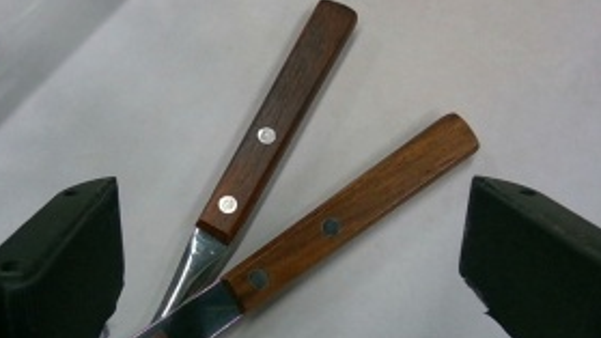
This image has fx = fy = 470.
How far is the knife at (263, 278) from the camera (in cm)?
14.2
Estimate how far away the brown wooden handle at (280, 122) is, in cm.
16.4
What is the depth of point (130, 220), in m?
0.156
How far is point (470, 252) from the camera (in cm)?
9.5
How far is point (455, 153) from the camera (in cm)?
15.6
